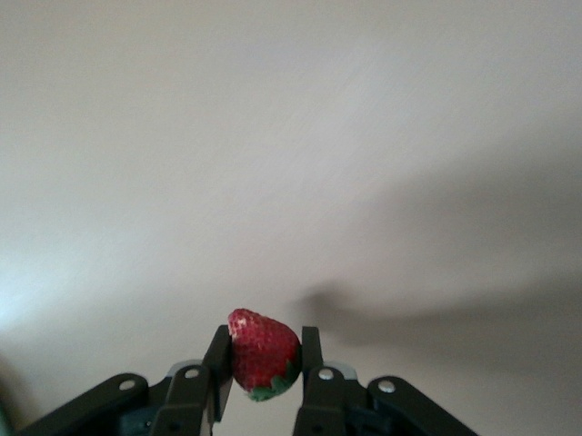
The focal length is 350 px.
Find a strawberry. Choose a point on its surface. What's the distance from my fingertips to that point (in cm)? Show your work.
Where the fingertips would meet: at (270, 347), depth ≈ 16.4 cm
Strawberry: at (265, 345), depth ≈ 13.7 cm
Forward = object depth - fingertip depth = 13.7 - 16.4 = -2.7 cm
Right of the fingertips ≈ 0.0 cm
Down from the fingertips ≈ -1.0 cm
Distance = √(forward² + right² + down²) = √((-2.7)² + 0.0² + (-1.0)²) = 2.9 cm
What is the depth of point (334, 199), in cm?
18.3
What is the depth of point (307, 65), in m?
0.177
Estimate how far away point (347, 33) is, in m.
0.167
